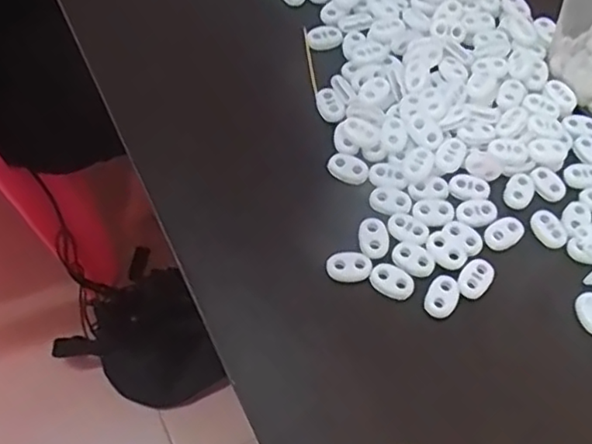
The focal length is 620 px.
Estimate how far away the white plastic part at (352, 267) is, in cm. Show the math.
Edge pixels: (325, 267), (372, 267)
Physical size ~ 2.3 cm
Size in the image = 372 - 325 = 47 px
Distance from the camera = focal length * physical size / size in the image = 620 * 2.3 / 47 = 30.3 cm
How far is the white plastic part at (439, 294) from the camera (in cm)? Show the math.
Edge pixels: (441, 275), (441, 319)
Physical size ~ 2.2 cm
Size in the image = 319 - 275 = 44 px
Distance from the camera = focal length * physical size / size in the image = 620 * 2.2 / 44 = 31.0 cm
